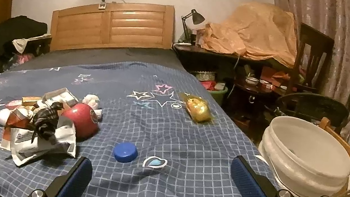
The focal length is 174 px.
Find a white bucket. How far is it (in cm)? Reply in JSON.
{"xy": [306, 164], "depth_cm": 20.2}
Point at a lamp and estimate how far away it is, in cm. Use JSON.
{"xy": [195, 19], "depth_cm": 150.5}
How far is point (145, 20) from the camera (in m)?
1.765
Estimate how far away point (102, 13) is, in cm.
169.6
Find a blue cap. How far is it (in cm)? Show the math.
Location: (125, 152)
Endpoints: (112, 155), (137, 150)
Span in pixels = sqrt((137 - 112)**2 + (155 - 150)**2) = 25 px
Real span ~ 4.1 cm
Distance from the camera = focal length * real span / span in pixels = 174 * 4.1 / 25 = 28.5 cm
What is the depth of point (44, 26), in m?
1.657
